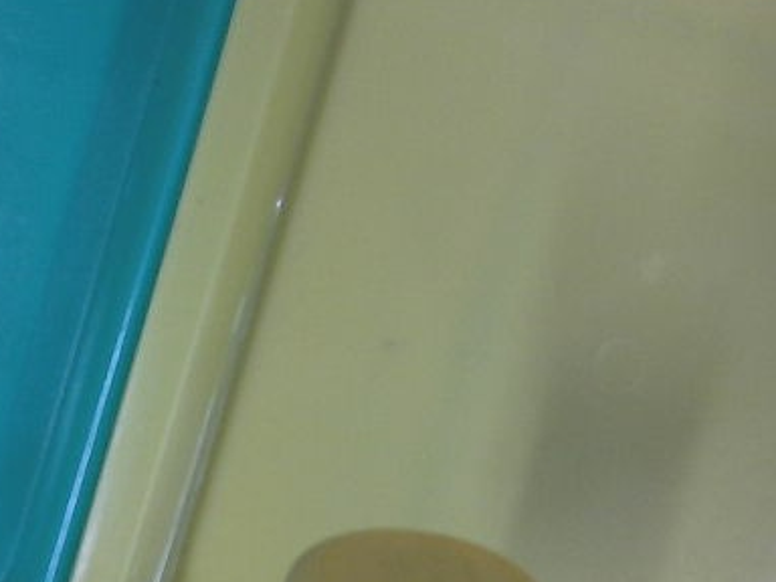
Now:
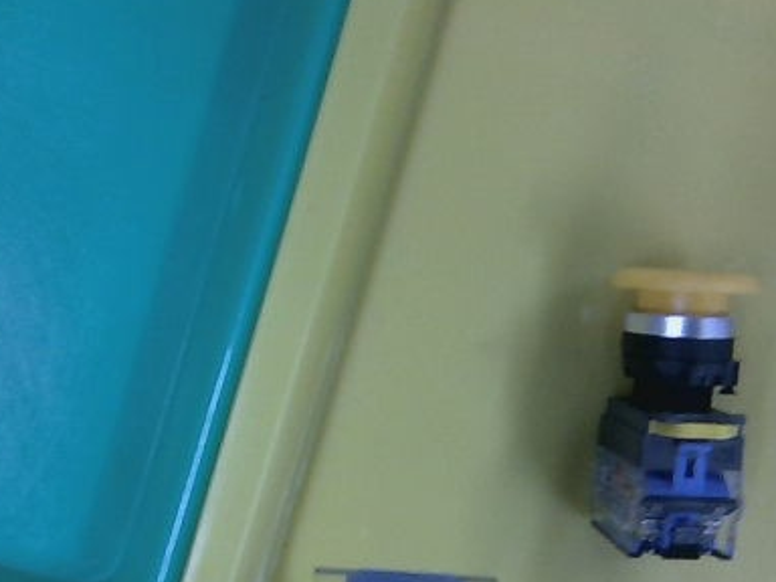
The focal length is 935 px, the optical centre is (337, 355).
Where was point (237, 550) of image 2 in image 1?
[126, 558]
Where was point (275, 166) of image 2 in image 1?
[166, 153]
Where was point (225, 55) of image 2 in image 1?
[119, 34]
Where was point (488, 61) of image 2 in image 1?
[397, 45]
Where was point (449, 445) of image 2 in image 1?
[357, 446]
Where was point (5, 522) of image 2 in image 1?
out of view
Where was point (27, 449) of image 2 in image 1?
out of view
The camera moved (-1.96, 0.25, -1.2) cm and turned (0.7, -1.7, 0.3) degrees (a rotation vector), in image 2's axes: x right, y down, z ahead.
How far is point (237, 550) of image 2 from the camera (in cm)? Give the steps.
In image 1: (126, 558)
Lens distortion: small
With the camera's turn undone = (126, 558) rotated by (-0.7, 1.7, -0.3) degrees = (156, 570)
Shift in x = 156 - 237 = -81 px
Pixels from centre = 156 - 337 = -181 px
Depth = (focal length · move right - pixels from centre · move ahead) / shift = (935 · (-1.96) - (-181) · (-1.2)) / (-81) = (-1832.6 - 217.2) / (-81) = -2049.8 / (-81) = 25.3 cm
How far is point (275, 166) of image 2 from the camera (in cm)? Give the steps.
In image 1: (166, 153)
Lens distortion: small
With the camera's turn undone = (166, 153) rotated by (-0.7, 1.7, -0.3) degrees = (194, 167)
Shift in x = 194 - 275 = -81 px
Pixels from centre = 194 - 337 = -143 px
Depth = (focal length · move right - pixels from centre · move ahead) / shift = (935 · (-1.96) - (-143) · (-1.2)) / (-81) = (-1832.6 - 171.6) / (-81) = -2004.2 / (-81) = 24.7 cm
